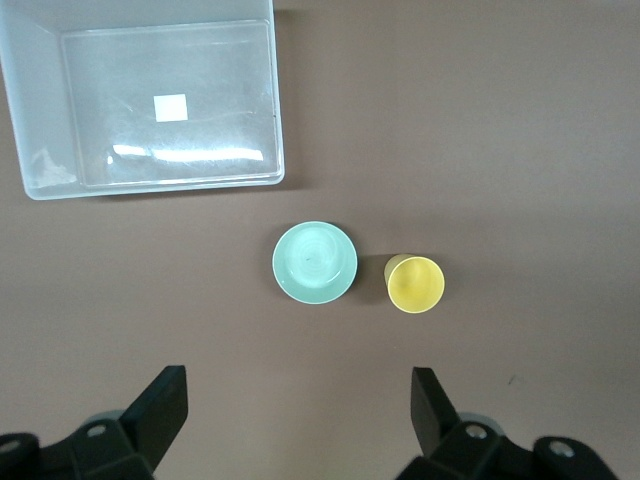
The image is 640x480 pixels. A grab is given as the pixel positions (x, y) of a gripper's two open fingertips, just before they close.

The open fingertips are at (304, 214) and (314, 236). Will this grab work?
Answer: Yes

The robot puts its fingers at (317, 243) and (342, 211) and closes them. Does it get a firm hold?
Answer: Yes

